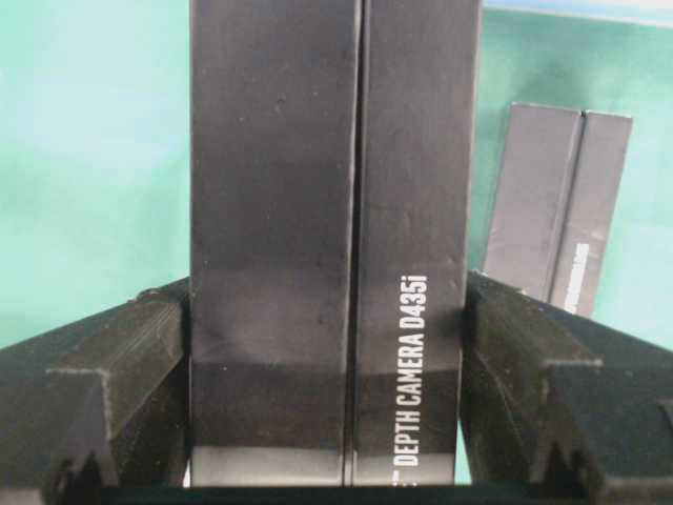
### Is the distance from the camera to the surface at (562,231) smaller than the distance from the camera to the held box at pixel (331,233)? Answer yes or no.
no

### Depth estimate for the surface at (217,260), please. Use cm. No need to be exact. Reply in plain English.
Along the camera's viewing axis, the surface at (217,260) is 12 centimetres out.

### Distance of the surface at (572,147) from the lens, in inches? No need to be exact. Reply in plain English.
From the viewpoint of this photo, the surface at (572,147) is 12 inches away.

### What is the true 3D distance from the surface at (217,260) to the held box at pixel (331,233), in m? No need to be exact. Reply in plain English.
In the real scene, the surface at (217,260) and the held box at pixel (331,233) are separated by 0.02 metres, point to point.

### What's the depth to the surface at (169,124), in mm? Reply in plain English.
The surface at (169,124) is at a depth of 438 millimetres.

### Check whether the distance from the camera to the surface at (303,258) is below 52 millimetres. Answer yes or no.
no

